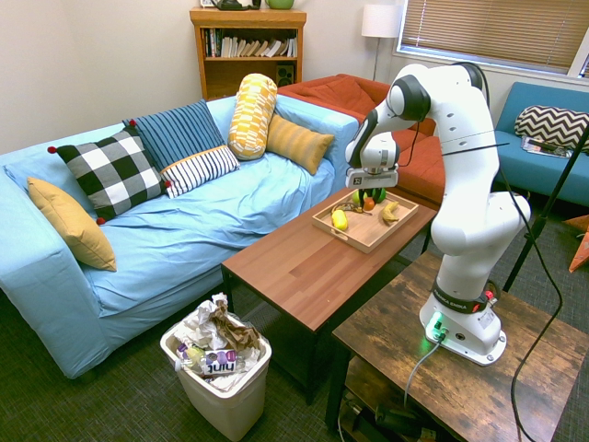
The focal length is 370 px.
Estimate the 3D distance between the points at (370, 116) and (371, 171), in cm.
29.9
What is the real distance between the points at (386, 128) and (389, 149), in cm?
15.7
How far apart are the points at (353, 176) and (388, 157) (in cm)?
18.6
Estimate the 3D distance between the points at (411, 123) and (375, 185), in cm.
39.8
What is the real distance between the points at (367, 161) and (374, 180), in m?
0.19
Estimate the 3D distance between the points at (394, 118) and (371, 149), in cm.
18.9
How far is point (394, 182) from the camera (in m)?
1.41
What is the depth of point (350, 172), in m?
1.37
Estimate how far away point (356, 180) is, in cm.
138.0
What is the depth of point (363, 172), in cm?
136.7
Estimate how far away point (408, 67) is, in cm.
92.5
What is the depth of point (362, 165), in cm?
122.1
